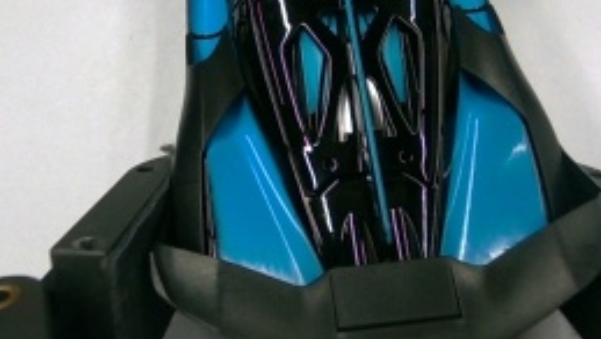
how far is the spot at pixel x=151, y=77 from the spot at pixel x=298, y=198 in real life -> about 6.4 centimeters
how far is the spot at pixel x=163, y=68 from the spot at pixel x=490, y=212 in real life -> about 8.4 centimeters
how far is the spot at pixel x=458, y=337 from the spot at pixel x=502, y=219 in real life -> about 2.0 centimeters
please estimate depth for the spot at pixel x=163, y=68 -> about 12.3 centimeters
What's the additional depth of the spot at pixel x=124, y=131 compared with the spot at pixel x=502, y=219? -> about 4.3 centimeters
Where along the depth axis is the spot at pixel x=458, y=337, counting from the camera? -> about 6.1 centimeters
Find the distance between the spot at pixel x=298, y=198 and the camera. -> about 7.5 centimeters
